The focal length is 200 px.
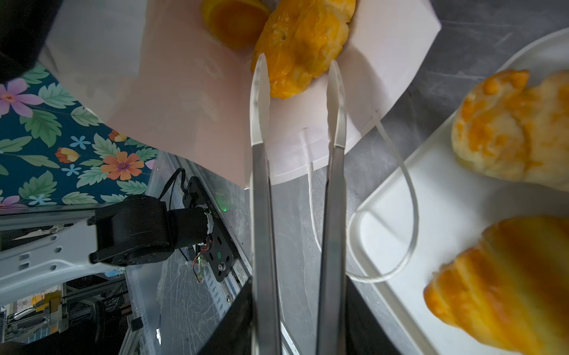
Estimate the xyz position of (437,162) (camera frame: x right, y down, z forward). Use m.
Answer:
(0.116, -0.007, 0.167)

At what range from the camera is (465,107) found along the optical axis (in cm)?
12.6

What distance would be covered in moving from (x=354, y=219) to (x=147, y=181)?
66.1 cm

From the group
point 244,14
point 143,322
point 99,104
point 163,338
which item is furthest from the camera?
point 143,322

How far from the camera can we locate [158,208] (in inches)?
11.62

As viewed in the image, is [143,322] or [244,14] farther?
[143,322]

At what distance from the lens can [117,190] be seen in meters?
0.57

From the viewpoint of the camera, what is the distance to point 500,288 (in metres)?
0.12

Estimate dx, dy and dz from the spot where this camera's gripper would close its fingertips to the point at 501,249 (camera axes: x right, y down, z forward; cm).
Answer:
(12.3, -0.6, 2.5)

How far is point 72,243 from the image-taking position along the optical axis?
9.63 inches

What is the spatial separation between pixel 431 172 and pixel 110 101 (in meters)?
0.23

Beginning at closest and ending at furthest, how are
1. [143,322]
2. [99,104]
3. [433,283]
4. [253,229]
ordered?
[253,229] → [99,104] → [433,283] → [143,322]

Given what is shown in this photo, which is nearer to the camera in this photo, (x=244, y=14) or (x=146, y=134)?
(x=146, y=134)

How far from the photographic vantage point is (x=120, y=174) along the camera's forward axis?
55.6cm

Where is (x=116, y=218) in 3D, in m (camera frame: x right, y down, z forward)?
(-0.242, 0.059, 0.266)

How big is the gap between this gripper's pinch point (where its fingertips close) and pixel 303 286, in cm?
17.9

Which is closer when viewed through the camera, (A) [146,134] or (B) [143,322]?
(A) [146,134]

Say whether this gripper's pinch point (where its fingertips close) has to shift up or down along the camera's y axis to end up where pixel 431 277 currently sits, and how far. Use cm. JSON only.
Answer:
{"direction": "down", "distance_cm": 3.3}

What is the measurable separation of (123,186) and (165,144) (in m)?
0.60

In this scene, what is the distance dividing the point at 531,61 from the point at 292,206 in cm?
23.9

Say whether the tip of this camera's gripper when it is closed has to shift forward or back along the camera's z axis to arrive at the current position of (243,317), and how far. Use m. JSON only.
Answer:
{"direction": "back", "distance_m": 0.027}

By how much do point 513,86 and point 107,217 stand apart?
0.42 meters

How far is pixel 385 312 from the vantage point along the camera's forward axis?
0.630 feet

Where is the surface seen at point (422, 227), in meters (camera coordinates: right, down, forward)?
(0.107, 0.045, 0.173)

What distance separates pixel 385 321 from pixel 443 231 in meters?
0.10

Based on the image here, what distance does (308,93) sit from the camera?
0.21 metres

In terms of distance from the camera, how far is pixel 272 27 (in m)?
0.22
